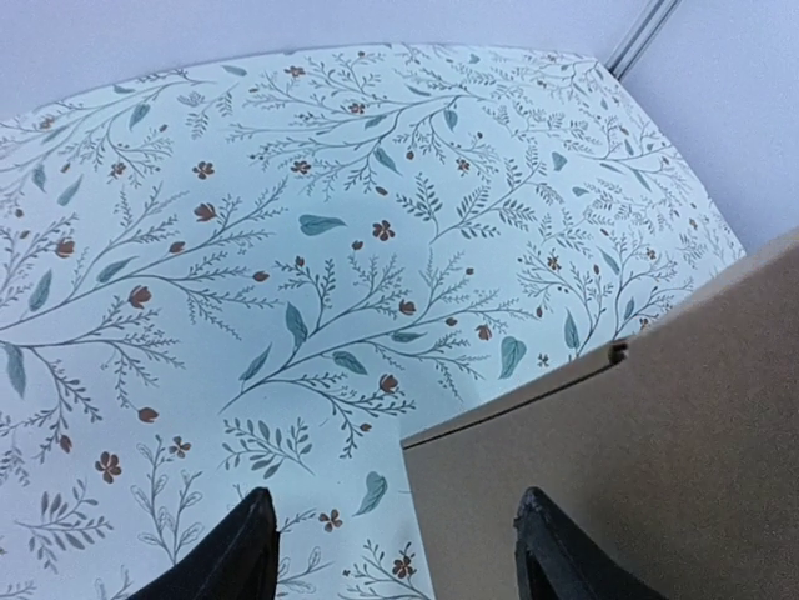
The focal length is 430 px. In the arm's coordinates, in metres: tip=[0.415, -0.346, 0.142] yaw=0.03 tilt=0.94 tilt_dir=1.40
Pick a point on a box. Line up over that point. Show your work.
Box: at (658, 438)
Going straight down, the gripper lands at: (329, 503)
Error right in the picture ≈ 0.040 m
Error up in the picture ≈ 0.011 m
Picture right, in the arm's axes = (cos(yaw), sin(yaw)) = (cos(0.03), sin(0.03)) = (1.000, 0.030)
Picture up, in the arm's axes = (-sin(yaw), cos(yaw)) = (-0.030, 1.000)
Move = error right * picture right + error up * picture up = 0.040 * (1.000, 0.030) + 0.011 * (-0.030, 1.000) = (0.040, 0.012) m
Goal = tip + move = (0.415, -0.346) + (0.040, 0.012) = (0.455, -0.334) m
Distance to move = sqrt(0.040^2 + 0.012^2) = 0.042 m
Already lined up (within 0.02 m)? 0.042 >= 0.02, so no
